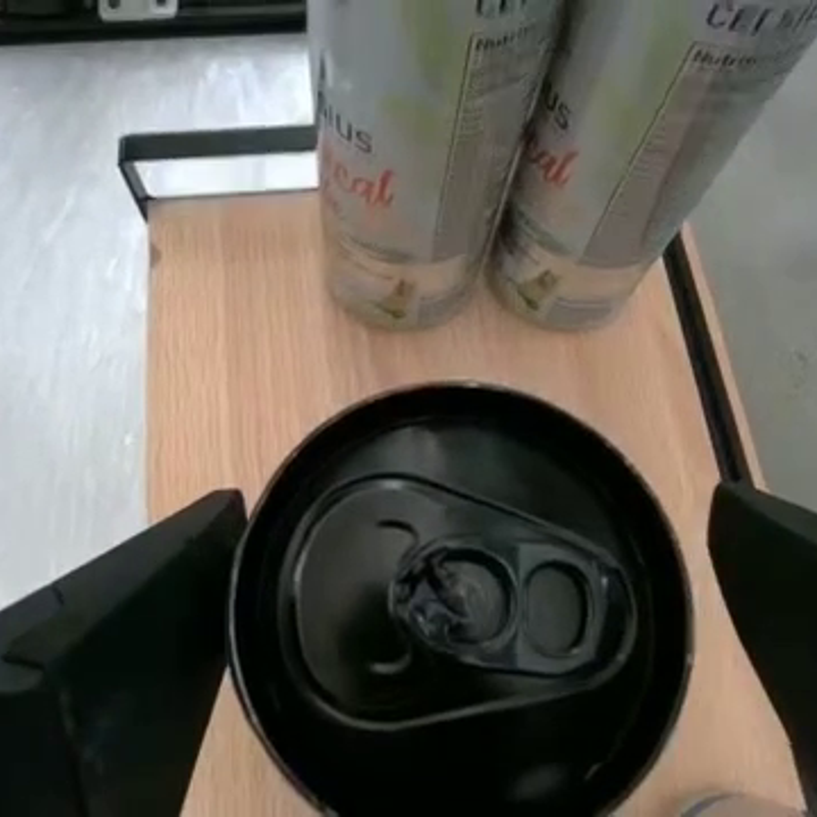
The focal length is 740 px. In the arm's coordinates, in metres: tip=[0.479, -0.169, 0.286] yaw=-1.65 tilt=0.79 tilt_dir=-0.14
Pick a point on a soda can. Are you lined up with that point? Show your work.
Soda can: at (670, 66)
Where the gripper would land if it went straight down: (480, 531)
Error right in the picture ~ 0.046 m
Error up in the picture ~ 0.103 m
Picture right, in the arm's axes = (cos(yaw), sin(yaw)) = (cos(-1.65), sin(-1.65)) = (-0.079, -0.997)
Picture up, in the arm's axes = (-sin(yaw), cos(yaw)) = (0.997, -0.079)
Move = error right * picture right + error up * picture up = 0.046 * (-0.079, -0.997) + 0.103 * (0.997, -0.079) = (0.099, -0.054) m
Goal = tip + move = (0.479, -0.169) + (0.099, -0.054) = (0.578, -0.223) m
Distance to move = sqrt(0.099**2 + (-0.054)**2) = 0.113 m
Lined up (within 0.02 m)? 0.113 >= 0.02, so no
